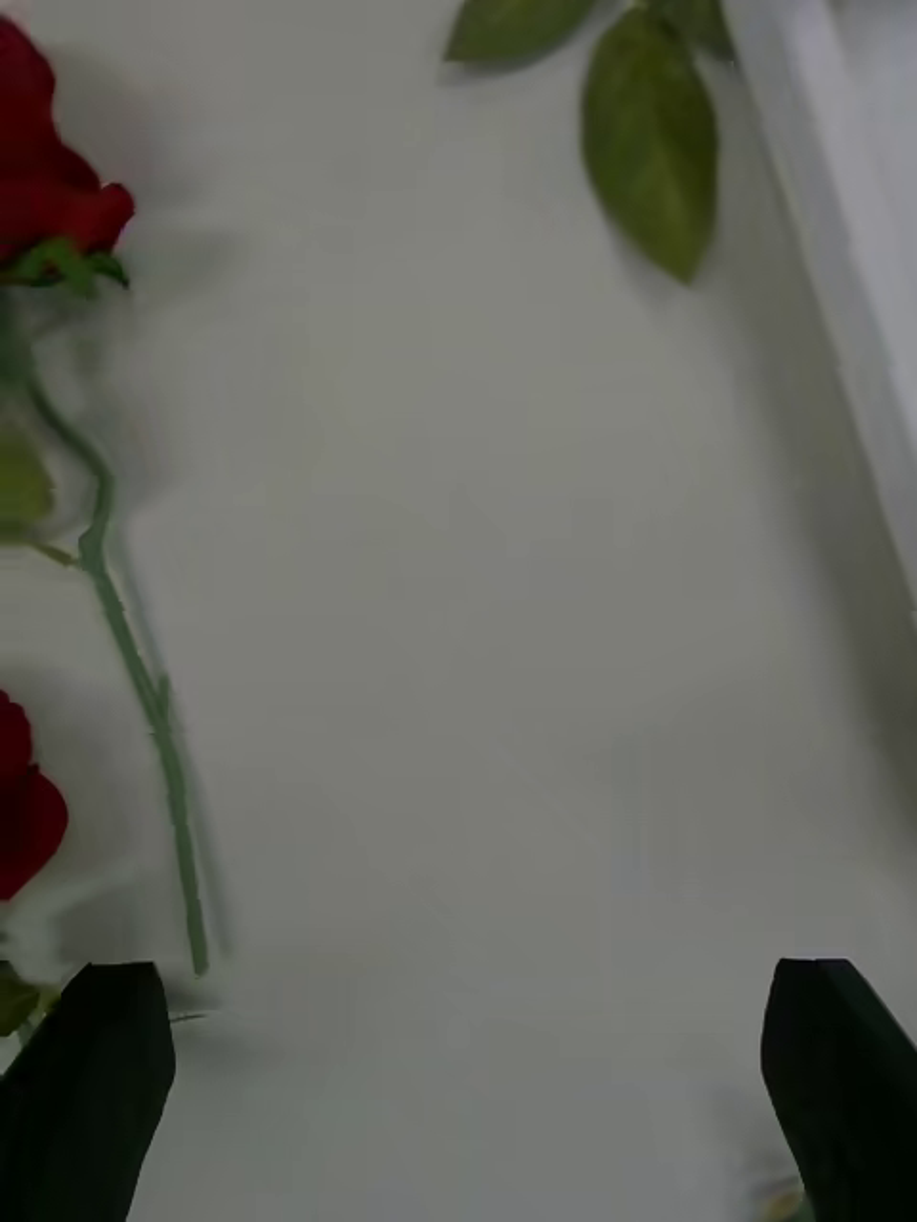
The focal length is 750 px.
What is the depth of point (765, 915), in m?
0.301
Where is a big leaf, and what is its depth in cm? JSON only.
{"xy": [648, 125], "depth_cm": 22.3}
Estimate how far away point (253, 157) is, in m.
0.223
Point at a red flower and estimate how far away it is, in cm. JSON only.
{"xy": [33, 821], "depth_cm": 25.1}
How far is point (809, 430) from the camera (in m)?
0.251
